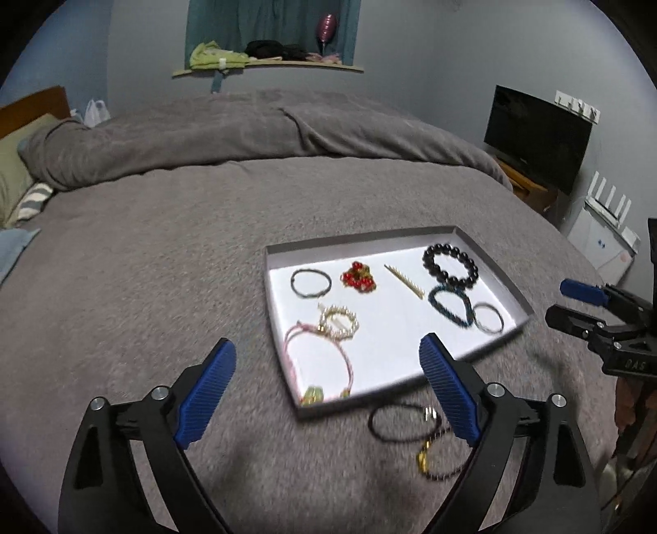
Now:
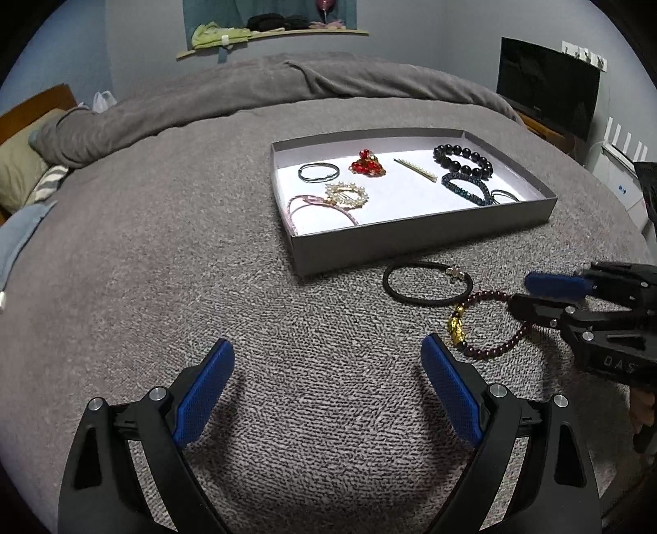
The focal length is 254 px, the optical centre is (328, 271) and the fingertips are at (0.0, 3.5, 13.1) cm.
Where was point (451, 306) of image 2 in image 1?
[421, 440]
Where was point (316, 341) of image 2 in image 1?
[316, 473]
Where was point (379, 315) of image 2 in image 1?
[364, 452]
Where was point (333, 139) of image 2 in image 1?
[326, 243]
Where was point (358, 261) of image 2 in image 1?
[348, 405]
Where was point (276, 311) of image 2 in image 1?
[281, 446]
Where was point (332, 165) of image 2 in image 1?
[324, 273]
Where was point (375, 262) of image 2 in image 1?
[363, 403]
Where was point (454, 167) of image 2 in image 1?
[442, 277]
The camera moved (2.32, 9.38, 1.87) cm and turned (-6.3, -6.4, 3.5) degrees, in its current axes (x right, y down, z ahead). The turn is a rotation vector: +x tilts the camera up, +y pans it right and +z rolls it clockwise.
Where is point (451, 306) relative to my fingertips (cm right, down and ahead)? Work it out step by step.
Match in image 1: (421, 440)
Lens distortion: too large to triangulate
Estimated depth ≈ 15.1 cm
Right of the camera ≈ 8.0 cm
Down from the camera ≈ 2.3 cm
Offset = (right, down, depth) - fingertips = (8.0, 2.3, 15.1) - (0.0, 3.5, 13.1) = (8.0, -1.2, 2.0) cm
Between the fingers? no
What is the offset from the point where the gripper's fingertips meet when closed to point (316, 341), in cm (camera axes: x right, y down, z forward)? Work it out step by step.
Match in image 1: (316, 473)
Lens distortion: too large to triangulate
Estimated depth ≈ 14.2 cm
Right of the camera = (x - centre x) × depth / focal length = (316 - 328) × 14.2 / 254 = -0.7 cm
Down from the camera = (y - centre y) × depth / focal length = (341 - 271) × 14.2 / 254 = 3.9 cm
Offset = (right, down, depth) - fingertips = (-0.7, 3.9, 14.2) - (0.0, 3.5, 13.1) = (-0.7, 0.4, 1.1) cm
Between the fingers? maybe
